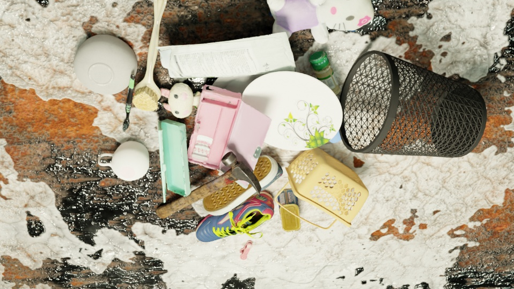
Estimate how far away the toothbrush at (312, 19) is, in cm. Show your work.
Edges: (274, 20), (365, 17)
Real size parallel to the image plane ≈ 19.3 cm
Apparent size = √((365 − 274)² + (20 − 17)²) = 91 px
Focal length ≈ 490 px
Distance from the camera = focal length × real size / apparent size = 490 × 19.3 / 91 = 103.9 cm
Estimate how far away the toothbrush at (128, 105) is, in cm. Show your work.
Edges: (132, 73), (125, 131)
Real size parallel to the image plane ≈ 13.0 cm
Apparent size = √((132 − 125)² + (131 − 73)²) = 58 px
Distance from the camera = focal length × real size / apparent size = 490 × 13.0 / 58 = 109.8 cm
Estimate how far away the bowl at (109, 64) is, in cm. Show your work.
Edges: (73, 64), (137, 64)
Real size parallel to the image plane ≈ 13.7 cm
Apparent size = 137 − 73 = 64 px
Distance from the camera = focal length × real size / apparent size = 490 × 13.7 / 64 = 104.9 cm
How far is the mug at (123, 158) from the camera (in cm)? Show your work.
Edges: (97, 161), (149, 161)
Real size parallel to the image plane ≈ 12.5 cm
Apparent size = 149 − 97 = 52 px
Distance from the camera = focal length × real size / apparent size = 490 × 12.5 / 52 = 117.8 cm
